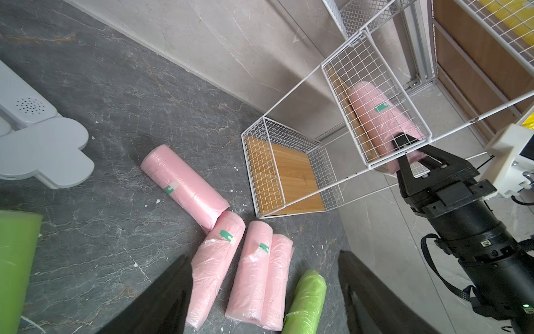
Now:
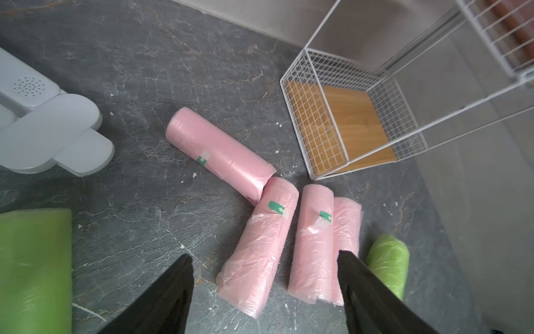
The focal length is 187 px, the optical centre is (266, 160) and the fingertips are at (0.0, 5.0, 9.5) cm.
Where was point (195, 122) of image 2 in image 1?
[170, 157]
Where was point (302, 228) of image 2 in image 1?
[244, 257]
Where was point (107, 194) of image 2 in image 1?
[74, 208]
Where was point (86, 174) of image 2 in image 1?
[61, 187]
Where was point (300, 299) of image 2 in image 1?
[236, 319]
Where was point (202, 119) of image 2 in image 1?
[175, 156]
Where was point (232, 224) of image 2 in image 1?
[184, 248]
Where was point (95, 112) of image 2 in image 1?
[85, 136]
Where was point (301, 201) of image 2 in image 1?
[246, 234]
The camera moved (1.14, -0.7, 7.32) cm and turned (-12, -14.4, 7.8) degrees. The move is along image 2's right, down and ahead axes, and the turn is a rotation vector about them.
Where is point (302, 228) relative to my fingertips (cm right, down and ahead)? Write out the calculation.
Same point in image 1: (244, 257)
Lens distortion: small, but non-square pixels can throw off triangulation
Estimated depth: about 24.9 cm
Right of the camera: about 4.8 cm
Down from the camera: about 8.6 cm
Offset = (right, down, depth) - fingertips = (4.8, 8.6, 24.9) - (0.0, 5.0, 9.5) = (4.8, 3.6, 15.4) cm
Would the fingertips close on that exact spot? no
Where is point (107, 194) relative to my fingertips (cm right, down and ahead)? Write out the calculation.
Same point in image 1: (74, 208)
Lens distortion: small
With the camera's turn undone = (74, 208) rotated by (12, 14.4, -7.8) degrees = (160, 180)
Parallax in x = 160 - 107 = 53 px
Pixels from centre = 160 - 266 = -106 px
Depth = (focal length * move right - pixels from centre * move ahead) / parallax = (187 * 1.14 - (-106) * 7.32) / 53 = (213.18 - (-775.92)) / 53 = 989.1 / 53 = 18.7 cm
Right of the camera: about -15.9 cm
Down from the camera: about 3.2 cm
Offset = (right, down, depth) - fingertips = (-15.9, 3.2, 18.7) - (0.0, 5.0, 9.5) = (-15.9, -1.8, 9.2) cm
Would the fingertips close on that exact spot? no
